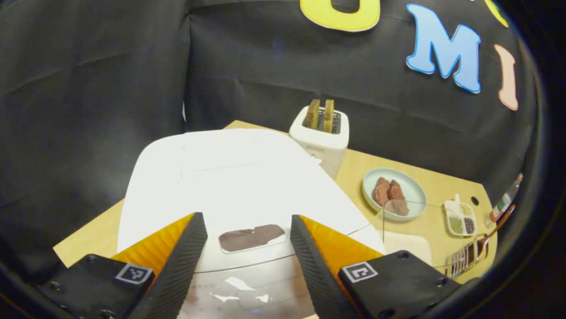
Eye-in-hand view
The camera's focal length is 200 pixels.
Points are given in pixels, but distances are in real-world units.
The distance of pixel (161, 99) from pixel (299, 254) is about 86 cm.
The distance of pixel (353, 21) from pixel (358, 157) is about 55 cm.
The distance of pixel (246, 106) from pixel (146, 13) is about 64 cm.
Seen from the camera, pixel (246, 106) lies at a depth of 82 cm.
Depth-wise, of pixel (299, 254) and pixel (161, 99), the nearer is pixel (299, 254).
In this image, the depth of pixel (358, 157) is roughly 70 cm.
